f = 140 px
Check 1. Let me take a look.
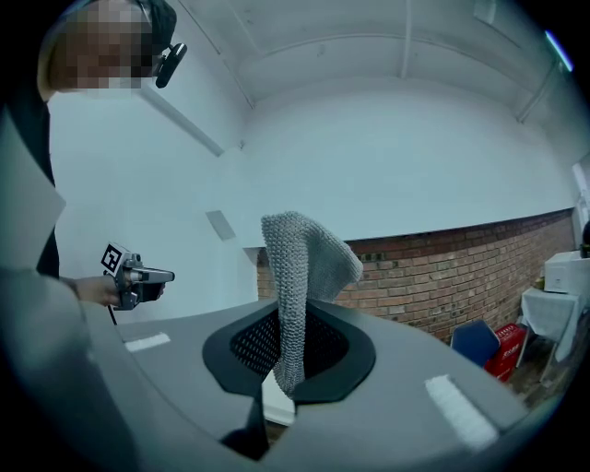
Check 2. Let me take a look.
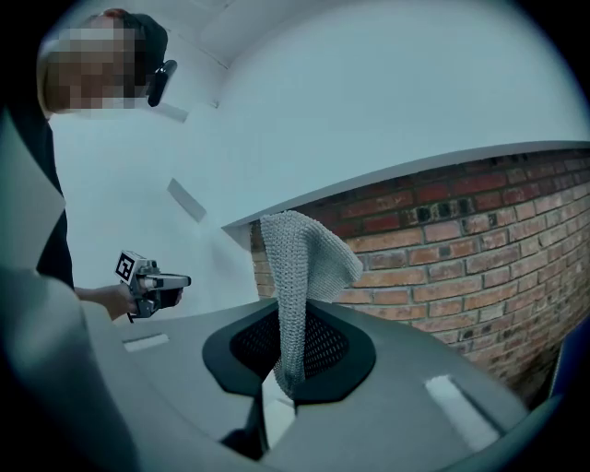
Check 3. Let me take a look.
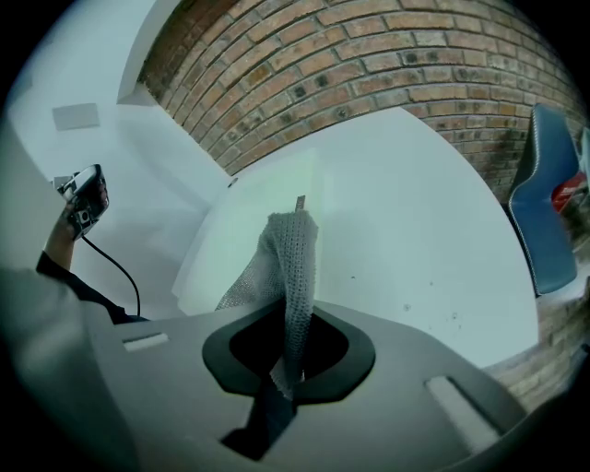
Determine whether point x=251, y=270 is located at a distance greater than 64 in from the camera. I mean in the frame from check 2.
No
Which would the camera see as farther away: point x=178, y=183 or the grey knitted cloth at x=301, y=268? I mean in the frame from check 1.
Point x=178, y=183
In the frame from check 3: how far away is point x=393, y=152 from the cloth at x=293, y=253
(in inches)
11.3 in
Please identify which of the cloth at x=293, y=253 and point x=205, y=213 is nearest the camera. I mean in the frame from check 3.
The cloth at x=293, y=253
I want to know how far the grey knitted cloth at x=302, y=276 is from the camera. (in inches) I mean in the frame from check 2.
2.9 in
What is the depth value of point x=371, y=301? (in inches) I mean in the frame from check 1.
29.9 in
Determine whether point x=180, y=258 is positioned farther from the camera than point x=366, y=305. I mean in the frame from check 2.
Yes
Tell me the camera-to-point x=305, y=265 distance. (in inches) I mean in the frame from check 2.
3.0 in
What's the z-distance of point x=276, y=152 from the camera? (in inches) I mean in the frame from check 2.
16.7 in
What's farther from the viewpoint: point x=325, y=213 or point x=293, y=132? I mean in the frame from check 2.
Point x=325, y=213
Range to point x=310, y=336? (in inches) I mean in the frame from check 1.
2.9 in
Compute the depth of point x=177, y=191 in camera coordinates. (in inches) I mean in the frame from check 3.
19.4 in
